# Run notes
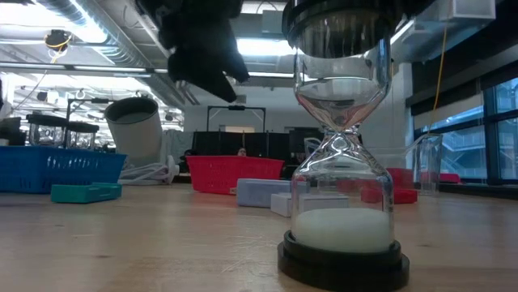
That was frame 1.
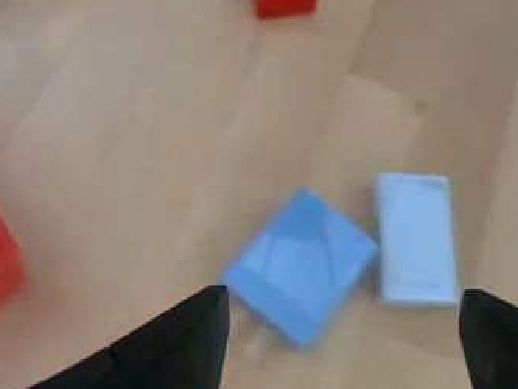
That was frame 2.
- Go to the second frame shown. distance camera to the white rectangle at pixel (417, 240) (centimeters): 22.8
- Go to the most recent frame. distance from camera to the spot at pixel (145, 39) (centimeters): 28.0
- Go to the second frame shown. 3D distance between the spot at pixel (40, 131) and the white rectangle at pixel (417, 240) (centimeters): 18.9
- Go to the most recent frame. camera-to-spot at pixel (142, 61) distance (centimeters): 27.5
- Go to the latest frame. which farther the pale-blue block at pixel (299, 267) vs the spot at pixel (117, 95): spot at pixel (117, 95)
